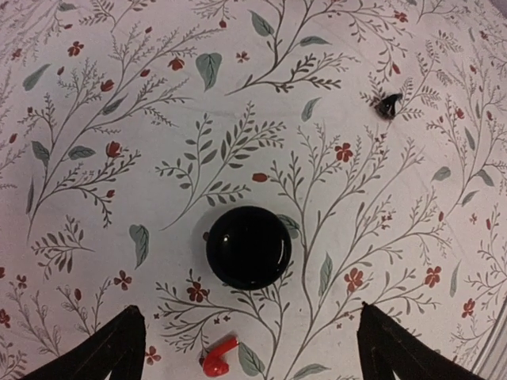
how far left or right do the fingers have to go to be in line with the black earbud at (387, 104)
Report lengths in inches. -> right: 4.0
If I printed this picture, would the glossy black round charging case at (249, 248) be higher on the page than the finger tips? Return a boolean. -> true
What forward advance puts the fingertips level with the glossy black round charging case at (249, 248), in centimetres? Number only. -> 5.6
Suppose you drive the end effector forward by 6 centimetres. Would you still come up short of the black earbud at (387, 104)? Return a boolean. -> true
